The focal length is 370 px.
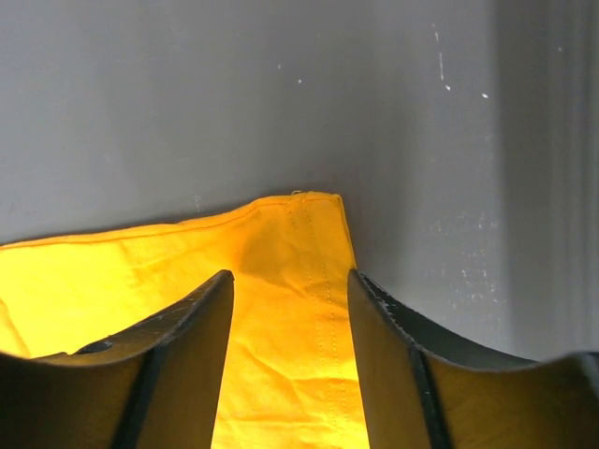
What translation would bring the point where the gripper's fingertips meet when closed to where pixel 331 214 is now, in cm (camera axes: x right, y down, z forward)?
(1.6, -2.5, -0.8)

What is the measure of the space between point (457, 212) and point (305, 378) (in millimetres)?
102

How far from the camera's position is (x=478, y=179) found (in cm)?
12.8

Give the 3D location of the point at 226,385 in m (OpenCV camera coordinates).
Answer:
(-0.037, 0.080, 0.185)

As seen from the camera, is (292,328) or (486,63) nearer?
(486,63)

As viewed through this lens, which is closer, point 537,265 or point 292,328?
point 537,265

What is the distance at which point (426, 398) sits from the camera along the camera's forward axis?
0.207ft

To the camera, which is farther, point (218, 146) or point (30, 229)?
point (30, 229)

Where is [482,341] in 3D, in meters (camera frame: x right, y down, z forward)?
(0.075, 0.047, 0.150)

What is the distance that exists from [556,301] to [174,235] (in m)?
0.156

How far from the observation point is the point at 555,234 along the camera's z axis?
130mm

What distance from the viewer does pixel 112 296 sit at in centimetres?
17.9

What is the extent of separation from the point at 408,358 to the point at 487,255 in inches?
3.25

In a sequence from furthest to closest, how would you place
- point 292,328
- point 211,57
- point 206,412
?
point 292,328 → point 211,57 → point 206,412

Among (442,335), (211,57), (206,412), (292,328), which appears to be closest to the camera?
(442,335)

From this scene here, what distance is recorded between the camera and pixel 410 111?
0.125 metres

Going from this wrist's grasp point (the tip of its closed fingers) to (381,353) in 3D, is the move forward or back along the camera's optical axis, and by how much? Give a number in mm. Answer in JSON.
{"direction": "back", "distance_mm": 55}

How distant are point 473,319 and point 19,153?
20.9 cm

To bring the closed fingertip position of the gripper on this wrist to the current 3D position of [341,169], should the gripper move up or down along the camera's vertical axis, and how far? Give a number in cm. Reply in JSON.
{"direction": "up", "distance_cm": 4.2}

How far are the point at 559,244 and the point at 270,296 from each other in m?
0.113

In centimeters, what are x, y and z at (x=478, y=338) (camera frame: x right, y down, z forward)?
(7.4, 4.5, 15.0)

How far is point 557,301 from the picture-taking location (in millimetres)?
138

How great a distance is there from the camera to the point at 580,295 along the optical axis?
0.135 m

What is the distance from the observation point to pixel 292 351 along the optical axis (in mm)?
168

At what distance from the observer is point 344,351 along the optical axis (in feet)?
0.533

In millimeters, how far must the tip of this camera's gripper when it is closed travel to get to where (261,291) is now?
19

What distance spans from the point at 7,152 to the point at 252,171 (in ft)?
0.382
